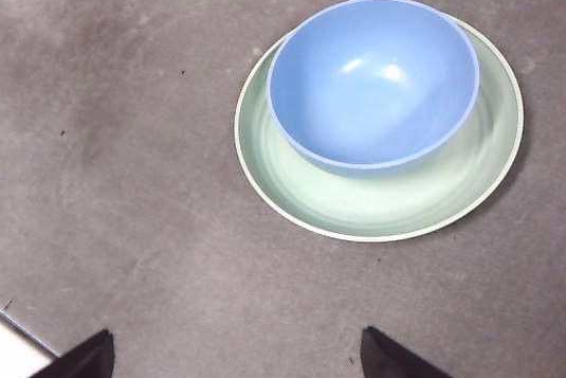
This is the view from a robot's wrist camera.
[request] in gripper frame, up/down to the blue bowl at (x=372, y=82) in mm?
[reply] About 43 mm up.
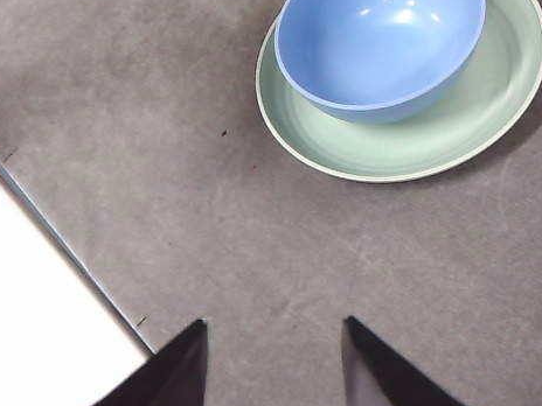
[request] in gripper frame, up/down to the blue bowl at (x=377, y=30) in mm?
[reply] About 54 mm up.
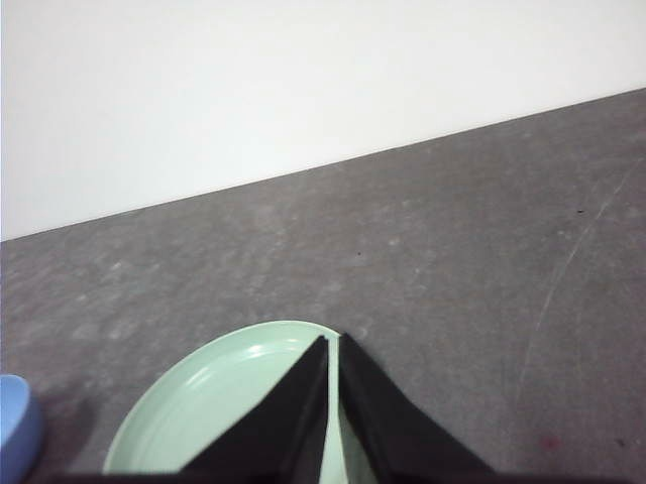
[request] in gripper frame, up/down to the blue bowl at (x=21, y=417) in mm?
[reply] About 181 mm down.
